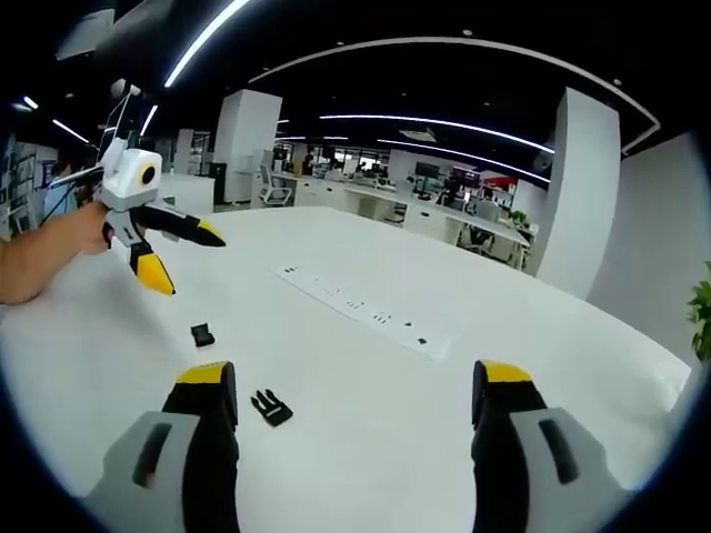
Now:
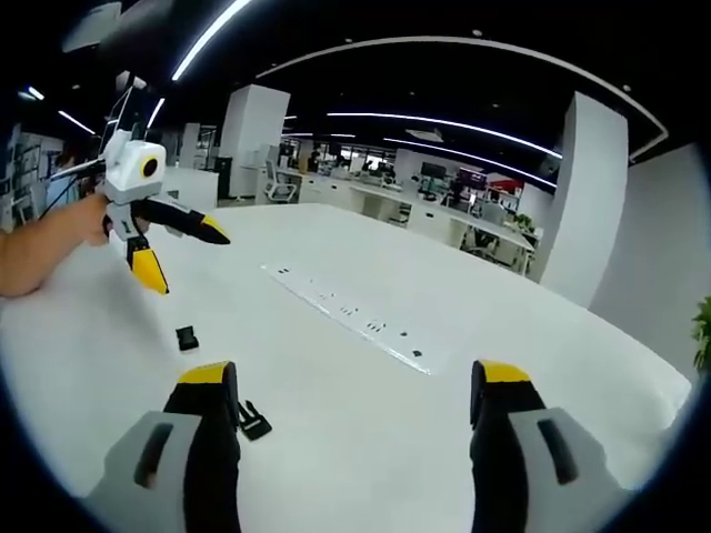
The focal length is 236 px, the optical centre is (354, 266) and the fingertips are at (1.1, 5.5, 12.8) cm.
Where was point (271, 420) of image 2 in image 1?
[291, 406]
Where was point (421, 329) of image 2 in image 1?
[423, 320]
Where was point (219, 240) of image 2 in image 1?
[215, 243]
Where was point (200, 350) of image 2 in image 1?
[214, 346]
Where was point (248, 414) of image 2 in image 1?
[269, 402]
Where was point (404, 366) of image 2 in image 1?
[411, 354]
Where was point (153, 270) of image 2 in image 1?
[159, 273]
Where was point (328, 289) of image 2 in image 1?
[334, 285]
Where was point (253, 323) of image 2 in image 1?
[265, 319]
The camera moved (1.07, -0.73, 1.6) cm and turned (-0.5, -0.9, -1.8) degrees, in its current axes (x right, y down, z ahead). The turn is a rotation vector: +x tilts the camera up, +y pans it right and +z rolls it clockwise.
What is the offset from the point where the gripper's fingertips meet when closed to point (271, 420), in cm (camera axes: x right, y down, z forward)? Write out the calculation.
In image 1: (291, 406)
Lens distortion: too large to triangulate
Estimated depth ≈ 13.8 cm
Right of the camera ≈ -6.0 cm
Down from the camera ≈ 11.2 cm
Offset = (right, down, depth) - fingertips = (-6.0, 11.2, 13.8) - (1.1, 5.5, 12.8) = (-7.1, 5.7, 1.0) cm
Between the fingers? no
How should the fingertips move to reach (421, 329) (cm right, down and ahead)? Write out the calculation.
In image 1: (423, 320)
Lens distortion: small
Without the rotation = (423, 320) rotated by (0.5, 0.9, 1.8) degrees = (425, 320)
Parallax in y = 320 - 329 = -9 px, too small to triangulate
Estimated depth ≈ 28.5 cm
Right of the camera ≈ 8.6 cm
Down from the camera ≈ 8.0 cm
Offset = (right, down, depth) - fingertips = (8.6, 8.0, 28.5) - (1.1, 5.5, 12.8) = (7.5, 2.5, 15.7) cm
Between the fingers? no
